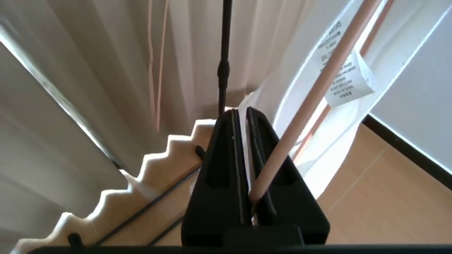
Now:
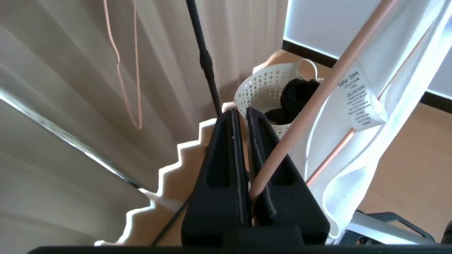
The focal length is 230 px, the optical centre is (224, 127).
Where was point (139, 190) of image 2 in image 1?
[120, 171]
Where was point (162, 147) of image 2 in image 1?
[154, 135]
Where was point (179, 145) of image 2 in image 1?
[170, 136]
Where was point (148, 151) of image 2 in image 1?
[140, 136]
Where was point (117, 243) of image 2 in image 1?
[86, 219]
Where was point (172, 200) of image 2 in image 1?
[150, 188]
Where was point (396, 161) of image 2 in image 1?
[372, 206]
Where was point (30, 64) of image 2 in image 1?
[49, 26]
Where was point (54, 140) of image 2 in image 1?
[51, 104]
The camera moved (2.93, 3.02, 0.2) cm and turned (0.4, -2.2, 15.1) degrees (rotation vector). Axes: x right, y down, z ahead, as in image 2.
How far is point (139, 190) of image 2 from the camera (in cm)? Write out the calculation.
Same point in image 1: (120, 171)
Lens distortion: small
Corrected for the turn = (120, 171) rotated by (-0.4, 2.2, -15.1) degrees = (145, 196)
Shift in x = 145 - 139 = 6 px, too small to triangulate
Estimated depth ≈ 109.4 cm
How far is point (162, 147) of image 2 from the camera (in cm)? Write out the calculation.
Same point in image 1: (154, 135)
Lens distortion: small
Corrected for the turn = (154, 135) rotated by (-0.4, 2.2, -15.1) degrees = (168, 153)
Shift in x = 168 - 162 = 6 px, too small to triangulate
Estimated depth ≈ 106.9 cm
